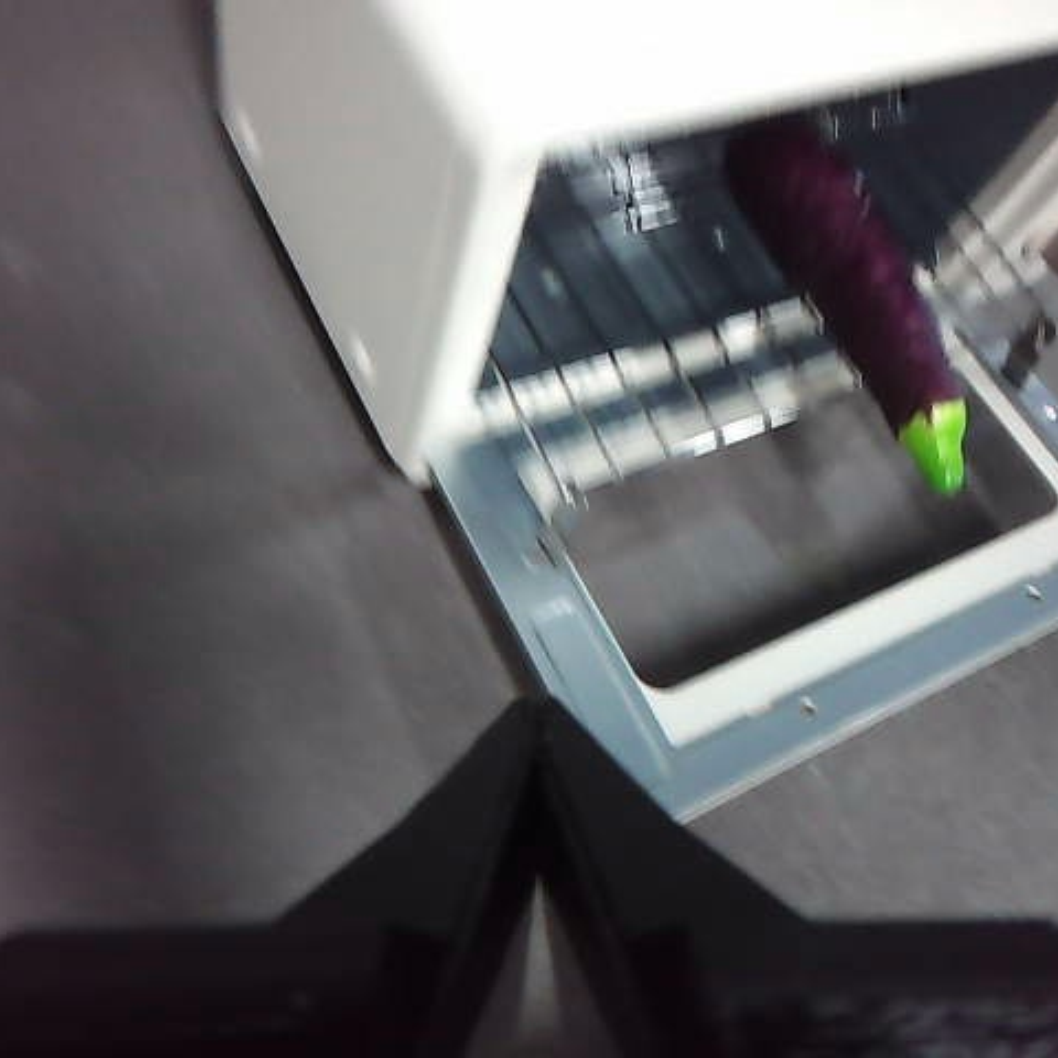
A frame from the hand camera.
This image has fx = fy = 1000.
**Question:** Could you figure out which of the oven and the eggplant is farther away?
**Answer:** eggplant

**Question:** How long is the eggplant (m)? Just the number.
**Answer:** 0.148

